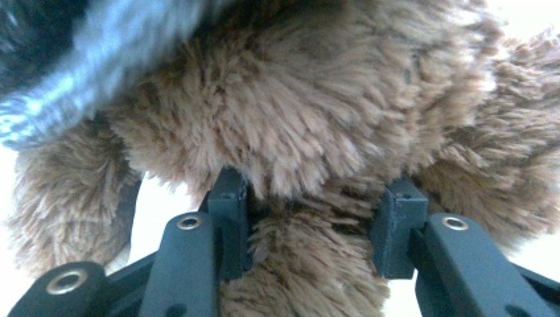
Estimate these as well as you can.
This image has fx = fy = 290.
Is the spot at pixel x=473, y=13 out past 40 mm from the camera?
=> Yes.
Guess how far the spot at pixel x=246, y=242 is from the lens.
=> 83 mm.
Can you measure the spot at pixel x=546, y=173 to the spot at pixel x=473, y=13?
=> 52 mm.
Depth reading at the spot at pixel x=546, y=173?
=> 84 mm.
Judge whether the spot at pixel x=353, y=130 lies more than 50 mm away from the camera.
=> Yes.
